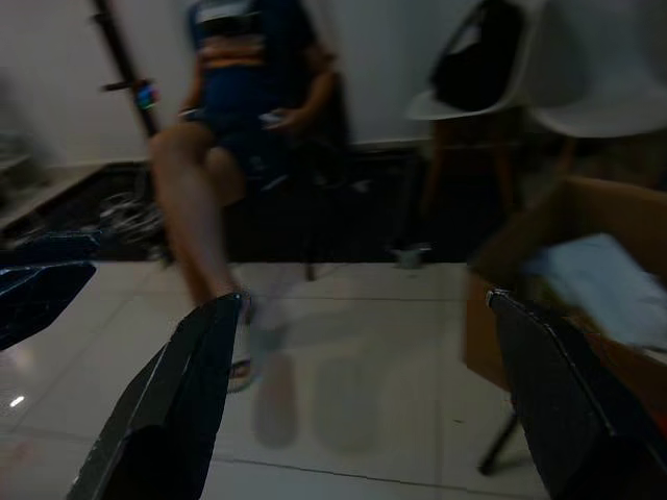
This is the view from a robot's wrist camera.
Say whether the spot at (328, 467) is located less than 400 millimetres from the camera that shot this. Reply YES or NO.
NO

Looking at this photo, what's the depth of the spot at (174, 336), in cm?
Maybe 9.0 centimetres.

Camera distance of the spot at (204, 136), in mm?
I'd say 1127 millimetres.

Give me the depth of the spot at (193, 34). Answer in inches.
Close to 51.8 inches.

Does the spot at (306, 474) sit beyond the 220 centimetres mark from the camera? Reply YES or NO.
NO

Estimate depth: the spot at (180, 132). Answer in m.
Roughly 1.075 metres.

